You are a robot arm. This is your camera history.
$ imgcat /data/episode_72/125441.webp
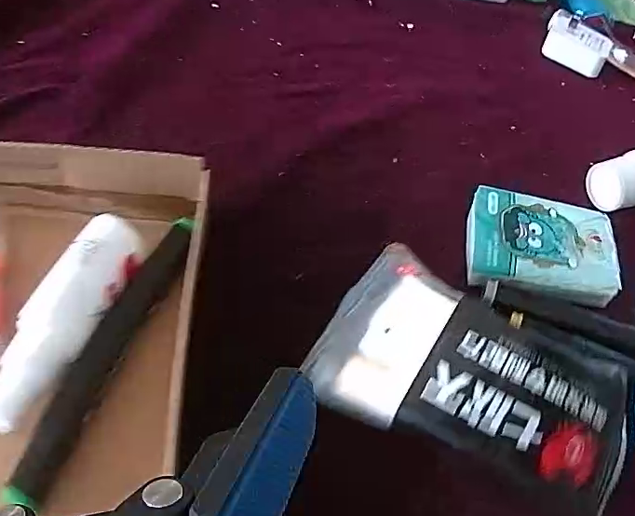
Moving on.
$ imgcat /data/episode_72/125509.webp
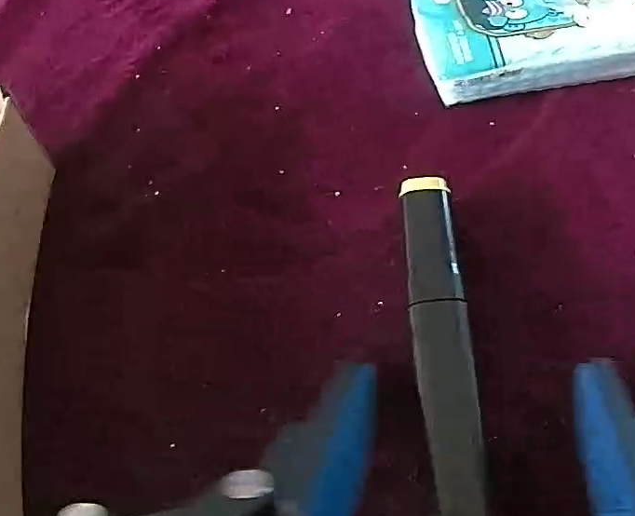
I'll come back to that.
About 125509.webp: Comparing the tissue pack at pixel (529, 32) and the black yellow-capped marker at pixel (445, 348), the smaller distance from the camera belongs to the black yellow-capped marker.
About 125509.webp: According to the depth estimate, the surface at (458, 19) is 0.162 m from the camera.
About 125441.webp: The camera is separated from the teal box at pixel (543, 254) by 0.247 m.
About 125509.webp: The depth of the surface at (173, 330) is 0.146 m.
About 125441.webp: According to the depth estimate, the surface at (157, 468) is 0.195 m from the camera.
